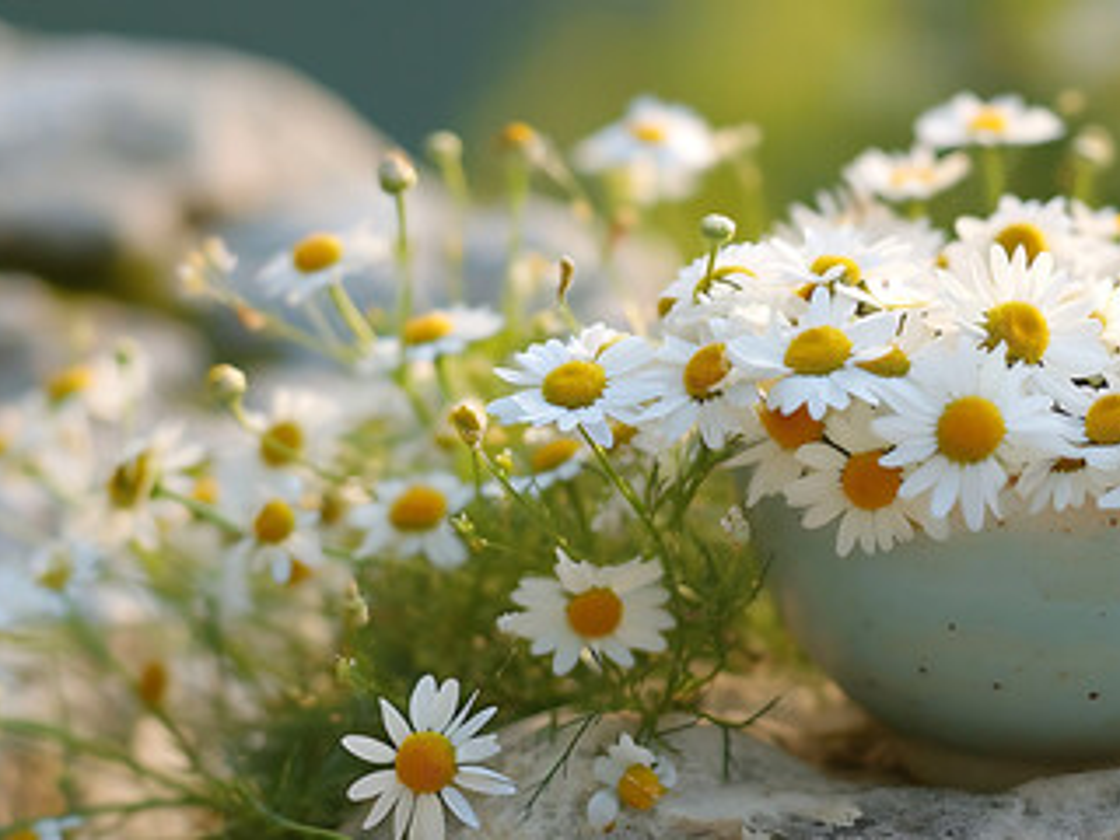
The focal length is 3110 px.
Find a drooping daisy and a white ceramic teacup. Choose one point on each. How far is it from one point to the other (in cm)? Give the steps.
Drooping daisy: at (967, 432), depth ≈ 49.6 cm
White ceramic teacup: at (1107, 607), depth ≈ 52.4 cm
Offset across the image ≈ 3.9 cm
Depth offset = 52.4 - 49.6 = 2.8 cm
Total distance = √(offset across the image² + depth offset²) = √(3.9² + 2.8²) = 4.8 cm
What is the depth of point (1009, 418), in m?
0.498
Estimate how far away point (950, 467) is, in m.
0.498
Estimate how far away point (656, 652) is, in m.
0.560
